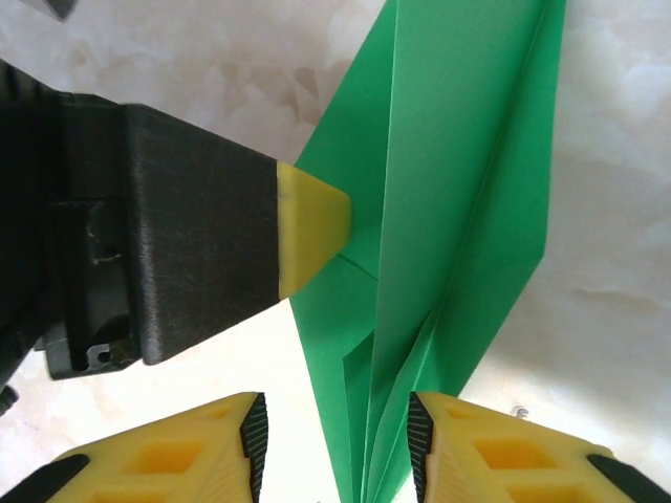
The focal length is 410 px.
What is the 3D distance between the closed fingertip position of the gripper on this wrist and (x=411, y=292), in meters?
0.037

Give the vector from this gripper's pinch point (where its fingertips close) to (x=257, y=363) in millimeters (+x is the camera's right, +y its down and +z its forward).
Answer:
(-33, 9, 78)

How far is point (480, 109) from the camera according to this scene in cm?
10.8

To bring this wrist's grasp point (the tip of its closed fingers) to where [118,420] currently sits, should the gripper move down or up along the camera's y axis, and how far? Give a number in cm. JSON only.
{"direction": "down", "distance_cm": 4.7}

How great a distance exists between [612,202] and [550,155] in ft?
0.074

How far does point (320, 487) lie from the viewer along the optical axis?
161 mm

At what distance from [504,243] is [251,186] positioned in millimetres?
74

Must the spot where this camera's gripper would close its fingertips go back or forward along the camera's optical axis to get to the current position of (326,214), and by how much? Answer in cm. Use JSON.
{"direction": "forward", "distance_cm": 2.4}

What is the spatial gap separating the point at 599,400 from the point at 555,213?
0.058 m

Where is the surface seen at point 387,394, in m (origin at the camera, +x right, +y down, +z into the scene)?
(0.015, 0.039, 0.116)

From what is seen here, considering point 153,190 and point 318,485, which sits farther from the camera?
point 318,485

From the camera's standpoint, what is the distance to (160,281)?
0.303 feet

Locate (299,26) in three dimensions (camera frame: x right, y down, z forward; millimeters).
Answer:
(-14, -89, 158)

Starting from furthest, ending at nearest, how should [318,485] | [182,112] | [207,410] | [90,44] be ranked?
[90,44]
[182,112]
[318,485]
[207,410]

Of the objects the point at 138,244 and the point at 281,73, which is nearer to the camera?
the point at 138,244

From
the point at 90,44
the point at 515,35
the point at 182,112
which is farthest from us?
the point at 90,44

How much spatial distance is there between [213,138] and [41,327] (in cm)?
5.7

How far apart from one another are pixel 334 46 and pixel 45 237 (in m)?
0.117

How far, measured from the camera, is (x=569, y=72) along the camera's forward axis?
12.3 cm

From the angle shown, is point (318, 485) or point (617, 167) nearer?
point (617, 167)

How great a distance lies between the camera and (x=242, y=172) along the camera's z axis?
0.312ft

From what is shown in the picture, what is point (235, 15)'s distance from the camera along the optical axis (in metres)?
0.170

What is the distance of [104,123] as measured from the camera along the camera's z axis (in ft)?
0.285

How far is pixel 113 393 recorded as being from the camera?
0.673ft

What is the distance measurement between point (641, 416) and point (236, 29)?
0.198 m

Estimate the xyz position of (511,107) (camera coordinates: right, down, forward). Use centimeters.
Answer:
(5.2, -4.4, 12.1)

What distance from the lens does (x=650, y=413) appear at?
0.119m
